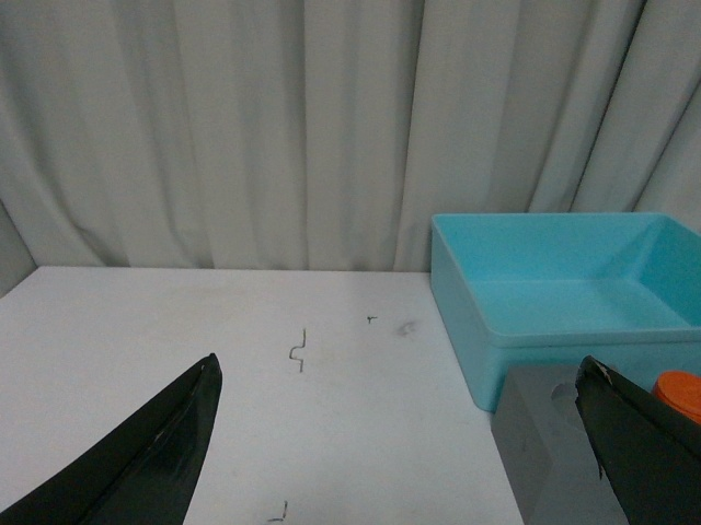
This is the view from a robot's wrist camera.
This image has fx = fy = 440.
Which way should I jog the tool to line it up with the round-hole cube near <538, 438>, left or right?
right

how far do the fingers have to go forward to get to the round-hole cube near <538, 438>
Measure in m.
0.120 metres

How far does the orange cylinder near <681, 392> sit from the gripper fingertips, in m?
0.342 metres

